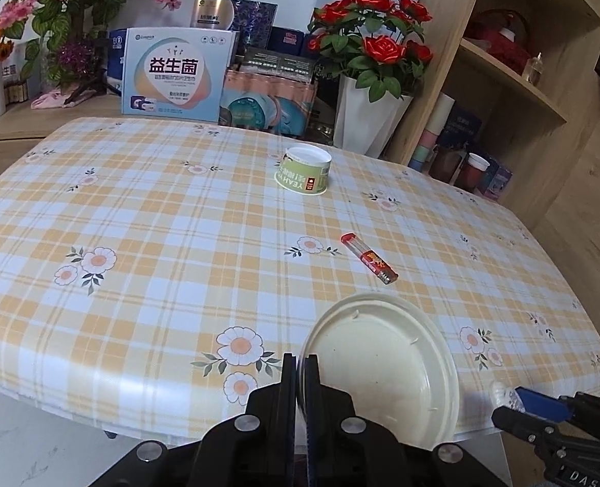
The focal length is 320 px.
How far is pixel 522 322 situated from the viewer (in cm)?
38.4

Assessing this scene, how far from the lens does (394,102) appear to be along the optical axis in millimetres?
637

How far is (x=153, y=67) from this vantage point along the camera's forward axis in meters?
0.62

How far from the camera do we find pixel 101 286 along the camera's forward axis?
0.831 feet

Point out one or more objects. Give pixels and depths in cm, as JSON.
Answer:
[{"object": "red lighter", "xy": [369, 264], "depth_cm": 37.1}, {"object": "cream paper plate", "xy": [387, 371], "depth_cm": 14.1}, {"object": "green paper cup", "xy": [304, 177], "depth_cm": 46.0}, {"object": "yellow plaid floral cloth", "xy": [147, 259], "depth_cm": 29.6}]

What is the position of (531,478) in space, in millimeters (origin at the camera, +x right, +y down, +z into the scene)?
(692, 653, 532)

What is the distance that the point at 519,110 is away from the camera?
0.78 metres

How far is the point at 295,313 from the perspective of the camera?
0.29 m

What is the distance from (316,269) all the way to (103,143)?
44.9 cm

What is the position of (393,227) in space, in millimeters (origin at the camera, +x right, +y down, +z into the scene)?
(144, -26, 471)

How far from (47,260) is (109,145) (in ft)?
0.98

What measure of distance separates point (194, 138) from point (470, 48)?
24.15 inches

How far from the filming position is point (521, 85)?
1.862 feet

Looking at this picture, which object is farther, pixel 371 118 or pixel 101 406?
pixel 371 118

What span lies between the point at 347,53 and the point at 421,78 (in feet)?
0.64

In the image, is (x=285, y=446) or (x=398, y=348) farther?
(x=398, y=348)

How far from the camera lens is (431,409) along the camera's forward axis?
128 mm

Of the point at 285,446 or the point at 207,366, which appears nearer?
the point at 285,446
